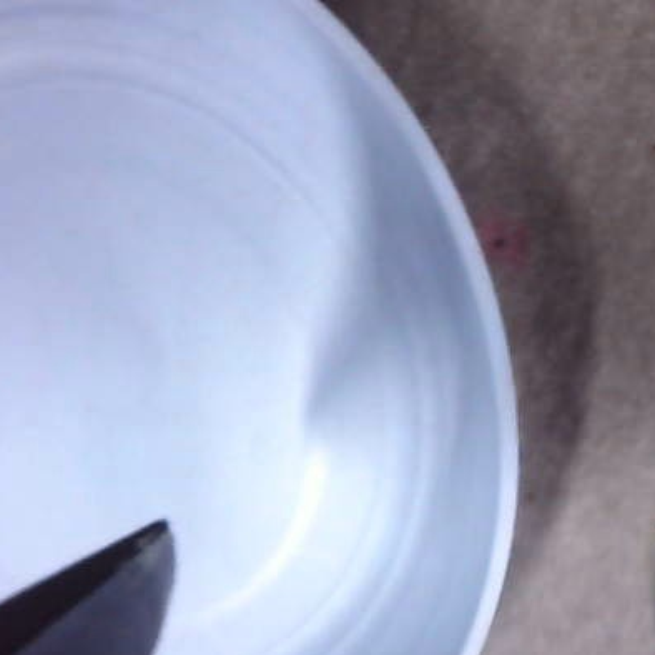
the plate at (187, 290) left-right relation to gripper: left
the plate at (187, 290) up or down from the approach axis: up
